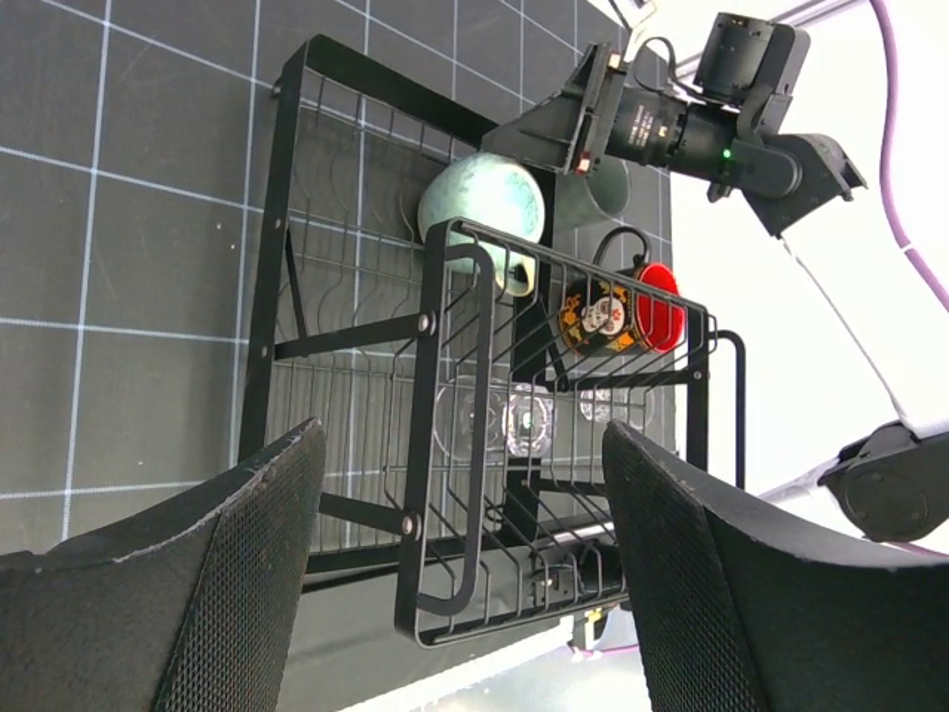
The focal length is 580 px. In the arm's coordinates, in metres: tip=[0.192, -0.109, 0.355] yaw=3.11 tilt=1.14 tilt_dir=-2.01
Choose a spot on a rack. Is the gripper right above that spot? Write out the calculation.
Rack: pixel (455, 401)
Going straight down, the gripper lands at: (139, 423)
Error right in the image ≈ 0.282 m
Error up in the image ≈ 0.023 m
Image right, in the arm's axes = (cos(yaw), sin(yaw)) = (cos(3.11), sin(3.11)) = (-1.000, 0.032)
Image up, in the arm's axes = (-sin(yaw), cos(yaw)) = (-0.032, -1.000)
Move = error right × image right + error up × image up = 0.282 × (-1.000, 0.032) + 0.023 × (-0.032, -1.000) = (-0.283, -0.014) m
Target = tip + move = (0.192, -0.109) + (-0.283, -0.014) = (-0.091, -0.123) m
Distance to move = √((-0.283)² + (-0.014)²) = 0.283 m
Lined up (within 0.02 m)? 0.283 ≥ 0.02, so no
